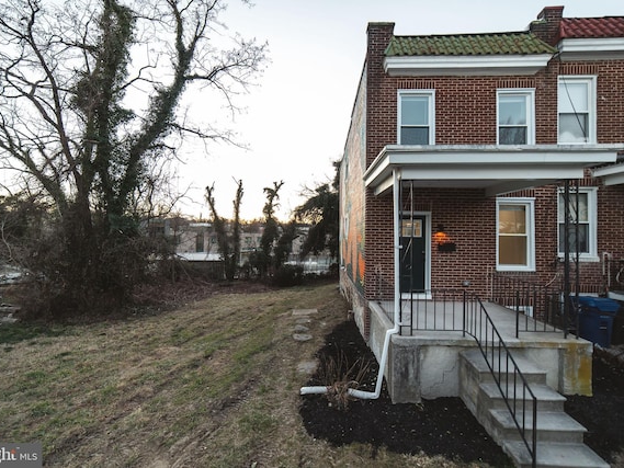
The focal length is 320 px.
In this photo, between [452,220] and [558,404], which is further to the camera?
[452,220]

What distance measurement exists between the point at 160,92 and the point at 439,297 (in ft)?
42.9

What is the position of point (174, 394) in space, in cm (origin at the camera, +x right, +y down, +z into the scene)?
(-224, 263, 535)

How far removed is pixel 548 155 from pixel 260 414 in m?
5.66

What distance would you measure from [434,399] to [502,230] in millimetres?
4774

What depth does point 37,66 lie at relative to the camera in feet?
36.4

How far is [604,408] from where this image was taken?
4.39m

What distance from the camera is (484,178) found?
5179 millimetres

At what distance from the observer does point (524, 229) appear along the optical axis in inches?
305

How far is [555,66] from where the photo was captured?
7.74 metres

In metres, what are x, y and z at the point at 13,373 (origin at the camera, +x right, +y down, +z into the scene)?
(-5.80, 2.71, 6.40)

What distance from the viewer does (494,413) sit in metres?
3.80

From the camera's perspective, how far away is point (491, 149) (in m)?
4.80

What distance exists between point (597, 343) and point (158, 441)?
8.19m

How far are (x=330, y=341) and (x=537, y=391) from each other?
445 centimetres

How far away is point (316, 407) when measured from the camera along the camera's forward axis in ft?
15.4

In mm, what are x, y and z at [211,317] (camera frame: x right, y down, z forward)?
(-3487, 2891, 11284)

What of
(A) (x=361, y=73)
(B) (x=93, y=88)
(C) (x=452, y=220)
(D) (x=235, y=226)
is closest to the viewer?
(C) (x=452, y=220)

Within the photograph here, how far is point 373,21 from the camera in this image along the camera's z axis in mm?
7837

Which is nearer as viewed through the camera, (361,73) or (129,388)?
(129,388)

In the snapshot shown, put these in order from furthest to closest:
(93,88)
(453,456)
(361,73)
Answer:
(93,88) > (361,73) > (453,456)

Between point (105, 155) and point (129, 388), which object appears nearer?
point (129, 388)

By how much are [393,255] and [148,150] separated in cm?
1097
